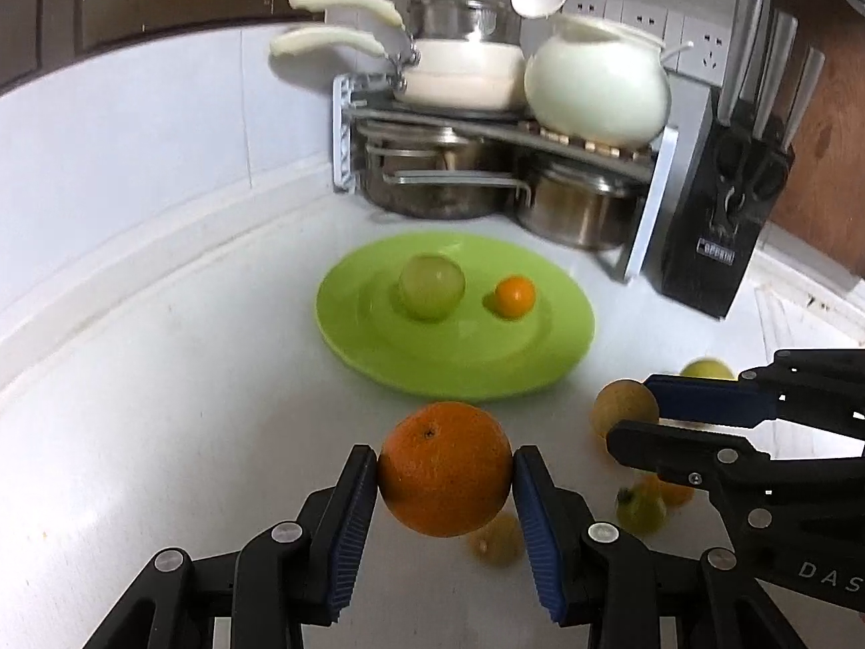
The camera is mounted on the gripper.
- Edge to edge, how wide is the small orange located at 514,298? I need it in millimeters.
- 33 millimeters.
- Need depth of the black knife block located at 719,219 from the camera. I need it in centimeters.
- 32.0 centimeters.
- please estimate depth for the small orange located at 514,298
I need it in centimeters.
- 31.0 centimeters.
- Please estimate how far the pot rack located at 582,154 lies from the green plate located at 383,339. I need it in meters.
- 0.251 meters.
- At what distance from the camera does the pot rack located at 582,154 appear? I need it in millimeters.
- 338 millimeters.
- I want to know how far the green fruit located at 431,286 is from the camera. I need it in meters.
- 0.292 meters.
